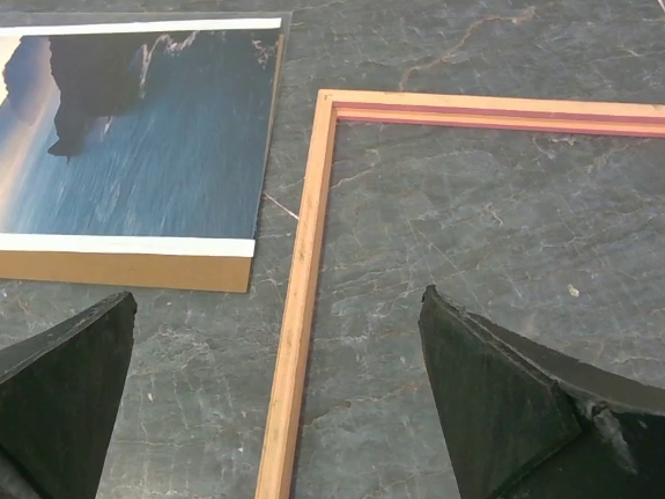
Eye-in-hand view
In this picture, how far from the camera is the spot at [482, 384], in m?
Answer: 0.106 metres
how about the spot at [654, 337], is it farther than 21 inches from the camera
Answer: No
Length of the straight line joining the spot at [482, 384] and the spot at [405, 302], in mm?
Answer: 295 millimetres
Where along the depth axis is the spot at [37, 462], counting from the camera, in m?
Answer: 0.085 metres
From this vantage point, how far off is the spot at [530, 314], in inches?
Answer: 15.6 inches
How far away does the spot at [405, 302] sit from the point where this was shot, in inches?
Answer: 15.7 inches
